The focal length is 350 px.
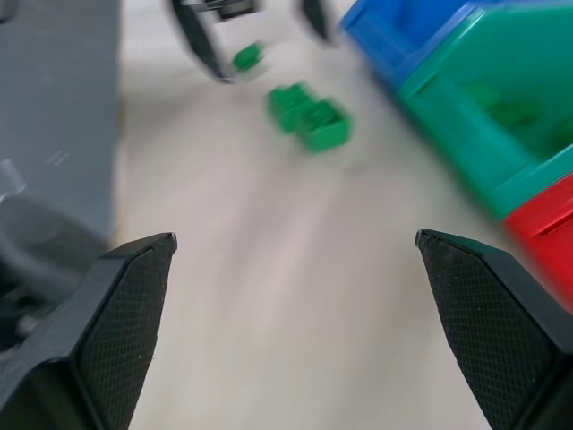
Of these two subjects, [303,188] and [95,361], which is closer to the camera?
[95,361]

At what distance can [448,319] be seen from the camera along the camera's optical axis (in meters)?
0.086

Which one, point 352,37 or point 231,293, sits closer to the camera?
point 231,293

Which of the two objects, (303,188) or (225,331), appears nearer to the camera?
(225,331)

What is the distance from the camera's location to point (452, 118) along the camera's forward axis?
20.9 cm

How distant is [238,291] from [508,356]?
0.439ft

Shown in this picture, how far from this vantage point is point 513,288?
0.218ft

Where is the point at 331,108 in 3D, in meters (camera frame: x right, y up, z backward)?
(0.034, 0.073, -0.244)

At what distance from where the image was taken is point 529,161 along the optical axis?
17.3 centimetres

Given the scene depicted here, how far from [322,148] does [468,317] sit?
7.17 inches

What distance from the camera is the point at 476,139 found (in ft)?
0.642

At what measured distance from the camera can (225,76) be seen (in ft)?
0.751

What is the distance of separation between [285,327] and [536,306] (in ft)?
0.395

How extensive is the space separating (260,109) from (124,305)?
245 mm

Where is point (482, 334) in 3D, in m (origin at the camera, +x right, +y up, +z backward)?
(0.041, -0.025, -0.072)

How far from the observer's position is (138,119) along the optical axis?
286 millimetres

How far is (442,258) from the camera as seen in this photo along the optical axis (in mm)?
91
